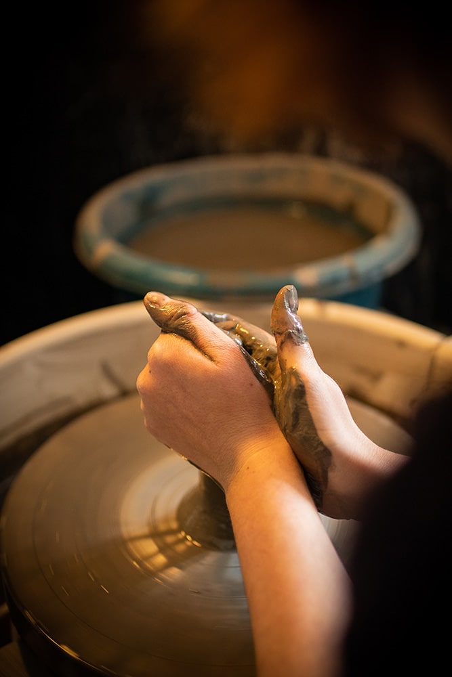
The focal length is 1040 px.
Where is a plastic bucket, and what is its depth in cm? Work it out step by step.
Pixel: (250, 229)
Edges: (76, 229), (418, 229)
Span in the image = 418 − 76 = 342 px
Real span ≈ 30.0 cm
Distance from the camera = focal length × real span ÷ span in the image = 1040 × 30.0 ÷ 342 = 91.2 cm
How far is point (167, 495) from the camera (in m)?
0.569
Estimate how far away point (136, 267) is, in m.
0.769
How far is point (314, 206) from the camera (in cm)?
96.7
